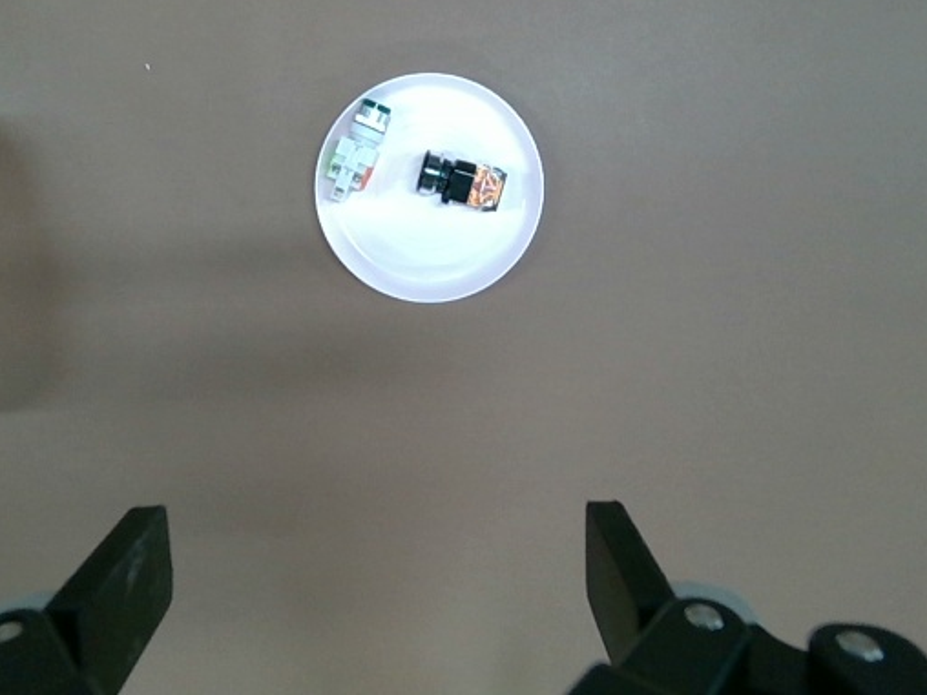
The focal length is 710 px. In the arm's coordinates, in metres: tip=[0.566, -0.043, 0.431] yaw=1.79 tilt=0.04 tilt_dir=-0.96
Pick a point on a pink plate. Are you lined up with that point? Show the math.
Pink plate: pixel (427, 276)
Going straight down, the gripper lands at: (426, 262)
Error right in the picture ≈ 0.001 m
Error up in the picture ≈ -0.011 m
Picture right, in the arm's axes = (cos(yaw), sin(yaw)) = (cos(1.79), sin(1.79)) = (-0.217, 0.976)
Picture up, in the arm's axes = (-sin(yaw), cos(yaw)) = (-0.976, -0.217)
Move = error right × picture right + error up × picture up = 0.001 × (-0.217, 0.976) + (-0.011) × (-0.976, -0.217) = (0.011, 0.003) m
Goal = tip + move = (0.566, -0.043) + (0.011, 0.003) = (0.577, -0.040) m
Distance to move = √(0.011² + 0.003²) = 0.011 m
Lined up (within 0.02 m)? 0.011 < 0.02, so yes
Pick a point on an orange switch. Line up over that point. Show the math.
Orange switch: pixel (458, 181)
Going straight down, the gripper lands at: (426, 262)
Error right in the picture ≈ 0.026 m
Error up in the picture ≈ 0.068 m
Picture right, in the arm's axes = (cos(yaw), sin(yaw)) = (cos(1.79), sin(1.79)) = (-0.217, 0.976)
Picture up, in the arm's axes = (-sin(yaw), cos(yaw)) = (-0.976, -0.217)
Move = error right × picture right + error up × picture up = 0.026 × (-0.217, 0.976) + 0.068 × (-0.976, -0.217) = (-0.072, 0.011) m
Goal = tip + move = (0.566, -0.043) + (-0.072, 0.011) = (0.494, -0.032) m
Distance to move = √((-0.072)² + 0.011²) = 0.073 m
Lined up to begin with (within 0.02 m)? 0.073 ≥ 0.02, so no
